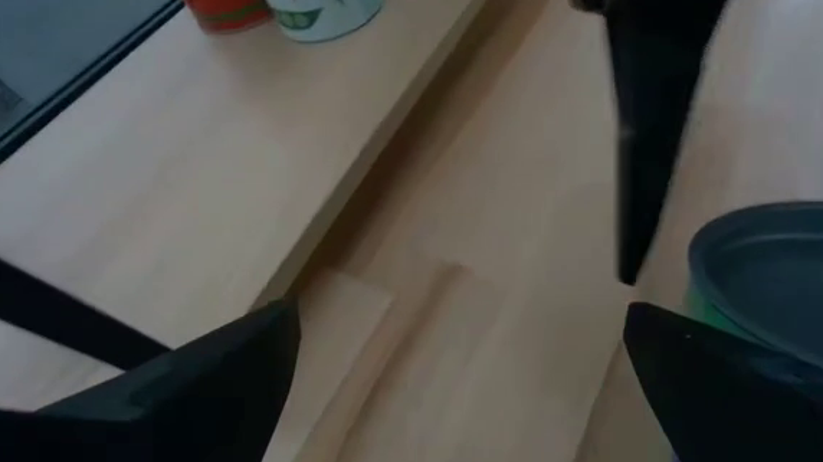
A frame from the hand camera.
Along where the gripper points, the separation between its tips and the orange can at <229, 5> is 190 millimetres.
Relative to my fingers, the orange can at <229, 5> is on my left.
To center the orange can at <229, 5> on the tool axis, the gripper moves 123 millimetres to the left and 94 millimetres up.
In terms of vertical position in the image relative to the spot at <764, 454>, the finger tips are further up.
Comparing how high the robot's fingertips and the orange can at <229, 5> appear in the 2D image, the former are lower.
